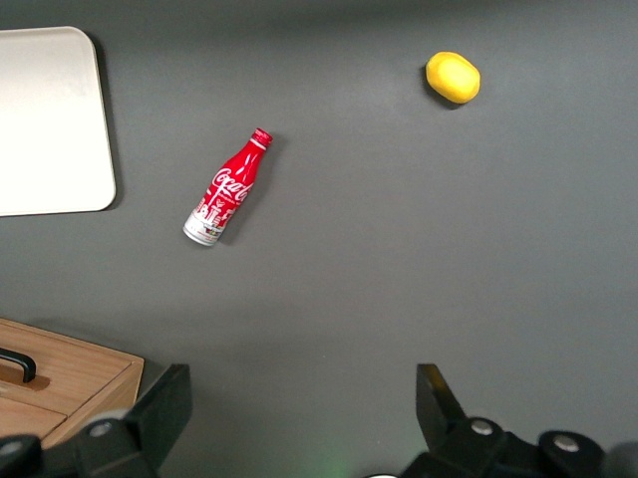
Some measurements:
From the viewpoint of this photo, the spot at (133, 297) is 64 cm away.
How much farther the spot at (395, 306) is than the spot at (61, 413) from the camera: 14 cm.
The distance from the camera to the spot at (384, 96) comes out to 58 cm.
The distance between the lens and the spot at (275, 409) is 67 cm.
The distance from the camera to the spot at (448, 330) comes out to 64 cm.
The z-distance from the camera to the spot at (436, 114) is 58 cm.
